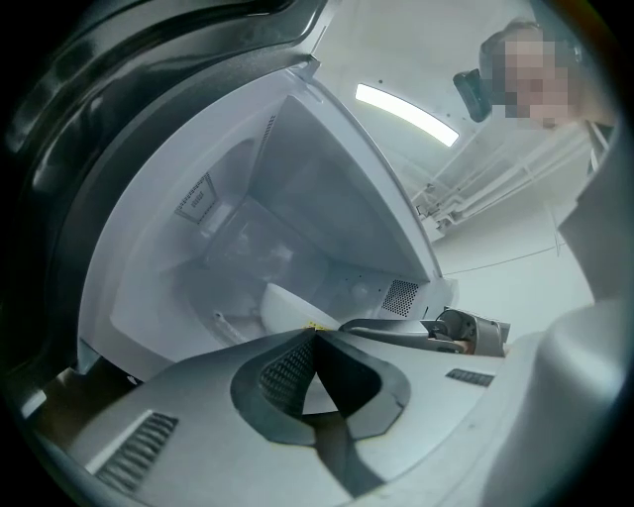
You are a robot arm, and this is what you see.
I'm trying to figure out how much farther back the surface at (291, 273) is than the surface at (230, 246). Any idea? 0.072 metres
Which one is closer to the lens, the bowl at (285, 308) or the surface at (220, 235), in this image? the bowl at (285, 308)
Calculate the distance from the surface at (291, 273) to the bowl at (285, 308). 0.232 metres
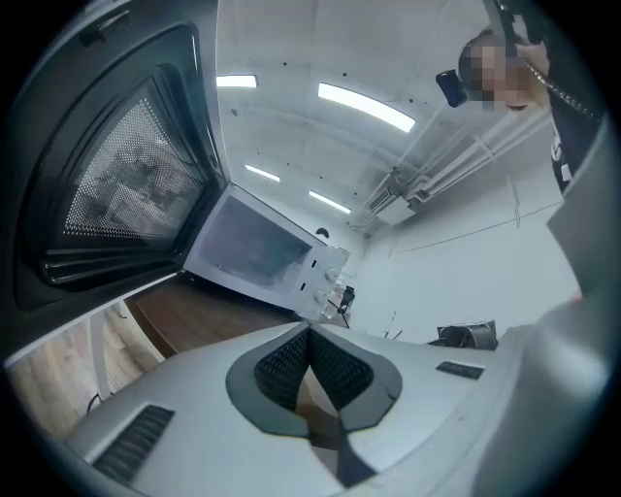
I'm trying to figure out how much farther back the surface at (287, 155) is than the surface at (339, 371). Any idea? 3.374 metres
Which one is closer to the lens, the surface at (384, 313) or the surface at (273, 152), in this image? the surface at (384, 313)
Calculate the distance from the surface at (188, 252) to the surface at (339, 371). 0.353 metres
